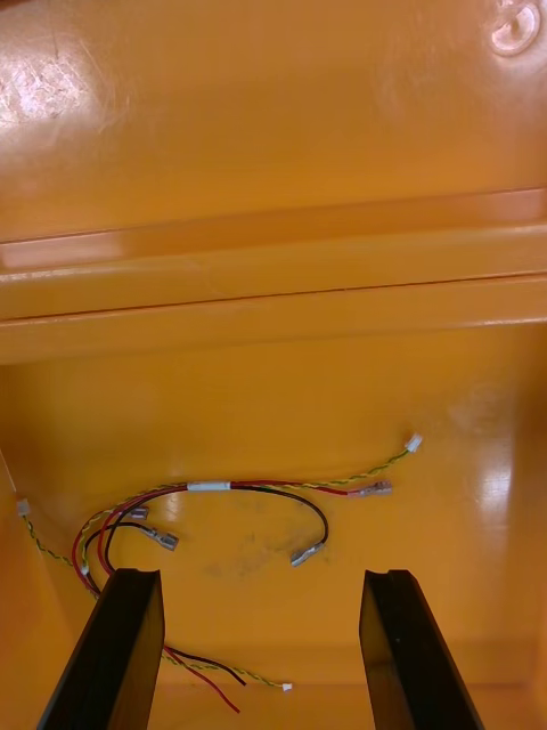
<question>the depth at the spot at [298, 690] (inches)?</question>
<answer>about 11.8 inches</answer>
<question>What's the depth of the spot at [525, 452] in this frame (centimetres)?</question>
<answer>about 22.5 centimetres</answer>
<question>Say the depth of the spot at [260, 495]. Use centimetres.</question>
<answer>about 24.3 centimetres</answer>
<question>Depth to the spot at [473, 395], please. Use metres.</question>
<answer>about 0.215 metres</answer>
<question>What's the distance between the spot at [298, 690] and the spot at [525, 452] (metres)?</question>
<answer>about 0.220 metres</answer>
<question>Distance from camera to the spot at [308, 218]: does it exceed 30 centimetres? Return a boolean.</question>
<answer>false</answer>
